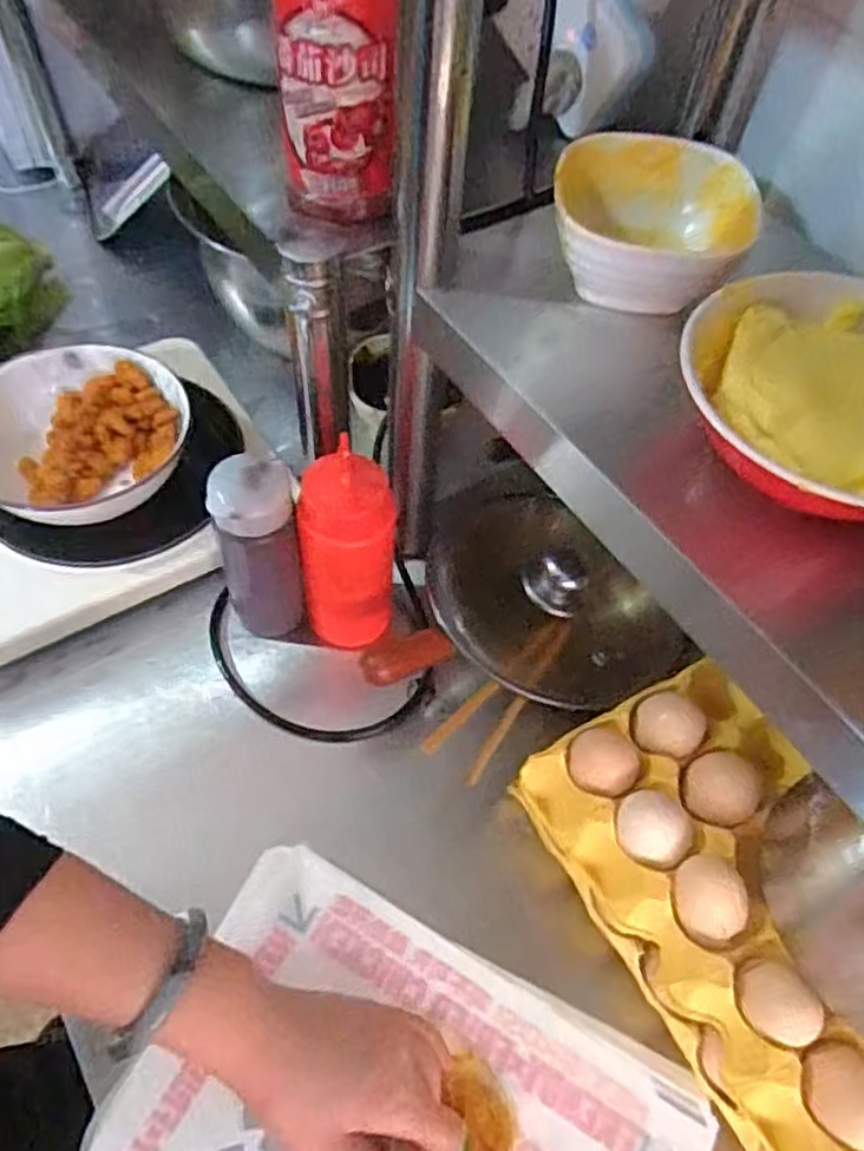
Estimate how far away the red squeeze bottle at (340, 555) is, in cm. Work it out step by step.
Edges: (347, 434), (347, 651)
Actual span ≈ 14.9 cm
Span in the image = 651 - 434 = 217 px
Focal length ≈ 790 px
Depth = focal length × actual span / span in the image = 790 × 14.9 / 217 = 54.2 cm
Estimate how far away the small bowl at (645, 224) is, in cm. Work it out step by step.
Edges: (556, 220), (762, 220)
Actual span ≈ 11.6 cm
Span in the image = 762 - 556 = 206 px
Depth = focal length × actual span / span in the image = 790 × 11.6 / 206 = 44.5 cm
